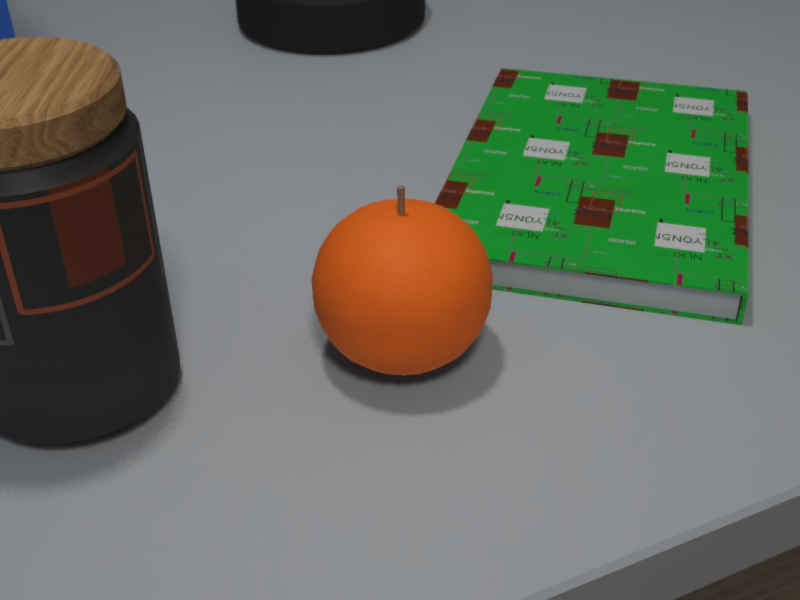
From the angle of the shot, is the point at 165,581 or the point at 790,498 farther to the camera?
the point at 790,498

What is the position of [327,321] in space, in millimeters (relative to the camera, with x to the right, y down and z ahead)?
(-24, 7, 341)

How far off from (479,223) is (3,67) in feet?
0.634

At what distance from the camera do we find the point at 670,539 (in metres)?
0.299

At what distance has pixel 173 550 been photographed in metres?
0.297

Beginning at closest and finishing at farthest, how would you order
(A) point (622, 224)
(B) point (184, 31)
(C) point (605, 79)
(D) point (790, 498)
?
1. (D) point (790, 498)
2. (A) point (622, 224)
3. (C) point (605, 79)
4. (B) point (184, 31)

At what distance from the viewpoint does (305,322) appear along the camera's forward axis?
38.7 centimetres

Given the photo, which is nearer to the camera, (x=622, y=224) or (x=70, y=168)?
(x=70, y=168)

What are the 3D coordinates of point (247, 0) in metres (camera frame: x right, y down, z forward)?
(-0.089, -0.176, 0.603)

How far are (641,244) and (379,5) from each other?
0.857 feet

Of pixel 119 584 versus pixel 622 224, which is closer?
pixel 119 584

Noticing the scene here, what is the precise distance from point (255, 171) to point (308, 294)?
0.107 metres

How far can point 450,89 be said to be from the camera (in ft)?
1.837

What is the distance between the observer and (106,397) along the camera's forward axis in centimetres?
32.2

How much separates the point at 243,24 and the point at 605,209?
294 mm

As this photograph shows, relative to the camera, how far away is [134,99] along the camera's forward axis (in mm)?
554

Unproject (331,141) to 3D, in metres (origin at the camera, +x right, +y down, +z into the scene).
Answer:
(-0.034, -0.079, 0.510)

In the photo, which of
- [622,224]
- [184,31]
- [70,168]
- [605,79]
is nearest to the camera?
[70,168]

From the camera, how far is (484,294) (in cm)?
34.1

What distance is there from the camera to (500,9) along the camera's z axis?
2.169ft

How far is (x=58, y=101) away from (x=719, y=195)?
0.904ft

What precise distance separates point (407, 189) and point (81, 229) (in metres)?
0.206

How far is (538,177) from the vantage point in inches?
17.63
